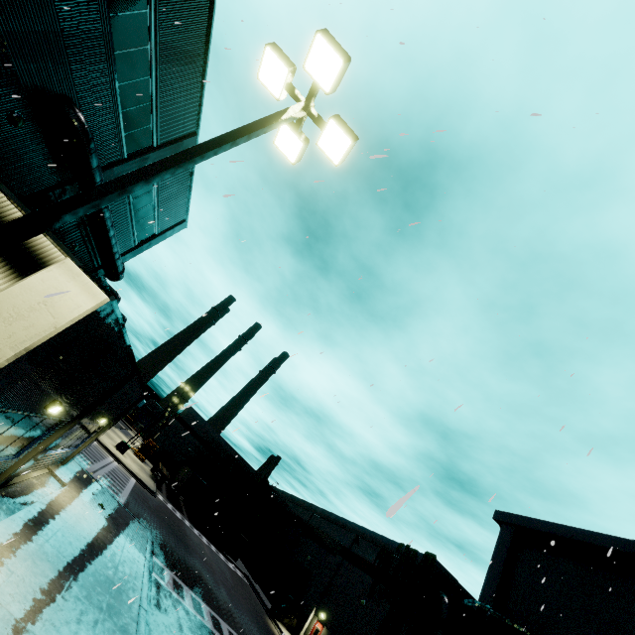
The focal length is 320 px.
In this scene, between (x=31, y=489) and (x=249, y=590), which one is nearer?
(x=31, y=489)

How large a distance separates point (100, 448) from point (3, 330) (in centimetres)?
3329

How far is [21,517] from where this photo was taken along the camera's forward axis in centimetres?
952

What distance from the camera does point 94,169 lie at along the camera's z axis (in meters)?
12.4

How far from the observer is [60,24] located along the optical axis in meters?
9.05

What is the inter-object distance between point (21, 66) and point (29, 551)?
44.4 feet

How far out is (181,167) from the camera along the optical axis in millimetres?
4750

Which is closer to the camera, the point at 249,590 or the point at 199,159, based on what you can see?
the point at 199,159

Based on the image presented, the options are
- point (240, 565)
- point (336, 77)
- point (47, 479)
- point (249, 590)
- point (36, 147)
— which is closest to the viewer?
point (336, 77)

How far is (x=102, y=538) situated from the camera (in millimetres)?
13047

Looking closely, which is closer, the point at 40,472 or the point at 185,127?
the point at 40,472

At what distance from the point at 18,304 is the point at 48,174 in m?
11.2

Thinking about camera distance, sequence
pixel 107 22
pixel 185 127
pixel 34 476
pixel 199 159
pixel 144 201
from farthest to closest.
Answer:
1. pixel 144 201
2. pixel 185 127
3. pixel 34 476
4. pixel 107 22
5. pixel 199 159

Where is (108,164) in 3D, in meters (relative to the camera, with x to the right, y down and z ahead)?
(-9.41, -6.91, 14.30)

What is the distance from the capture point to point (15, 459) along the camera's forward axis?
977 cm

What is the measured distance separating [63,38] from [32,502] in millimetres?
15222

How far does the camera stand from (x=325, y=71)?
5.64 m

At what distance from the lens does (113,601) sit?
32.1 ft

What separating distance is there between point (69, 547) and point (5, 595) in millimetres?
4361

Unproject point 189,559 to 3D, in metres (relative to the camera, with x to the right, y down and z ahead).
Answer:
(-9.40, 17.67, 23.22)

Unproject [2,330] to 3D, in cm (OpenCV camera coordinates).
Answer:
(-462, 20, 465)

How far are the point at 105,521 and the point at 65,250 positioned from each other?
15467 mm

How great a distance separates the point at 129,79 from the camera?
12.0 m
